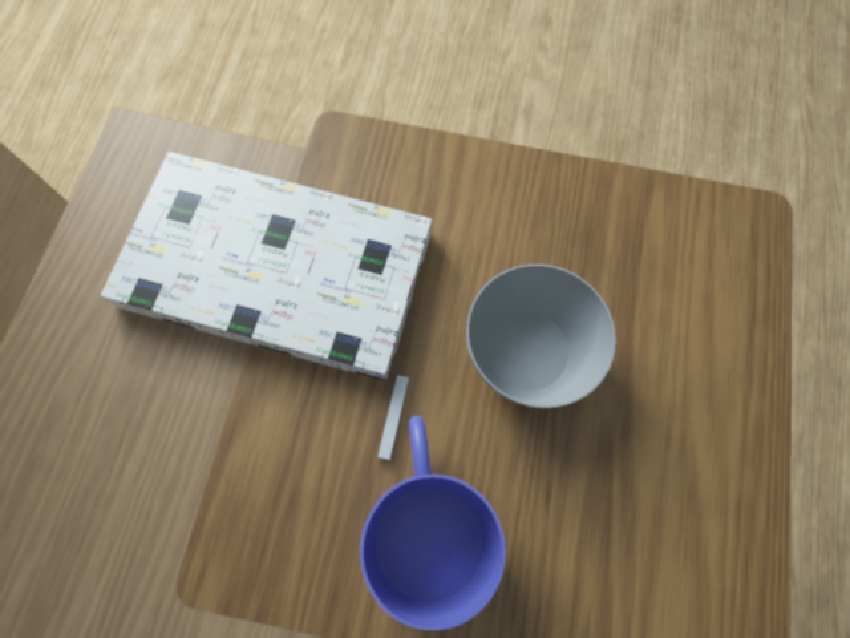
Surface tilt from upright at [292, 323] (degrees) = 90
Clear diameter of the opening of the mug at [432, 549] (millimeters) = 81
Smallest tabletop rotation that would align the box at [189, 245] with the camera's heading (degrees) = 79
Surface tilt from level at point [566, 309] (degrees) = 61
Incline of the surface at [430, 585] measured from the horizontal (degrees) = 0
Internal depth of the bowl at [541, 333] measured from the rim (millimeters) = 47
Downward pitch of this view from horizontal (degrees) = 72
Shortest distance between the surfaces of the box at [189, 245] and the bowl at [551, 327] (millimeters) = 50
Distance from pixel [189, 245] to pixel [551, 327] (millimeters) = 283
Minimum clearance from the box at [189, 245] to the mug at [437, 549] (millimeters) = 39
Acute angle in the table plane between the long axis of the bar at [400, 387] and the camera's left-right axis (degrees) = 77
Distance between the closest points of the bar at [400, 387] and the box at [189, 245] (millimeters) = 7
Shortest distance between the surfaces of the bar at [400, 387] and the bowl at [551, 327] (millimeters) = 53
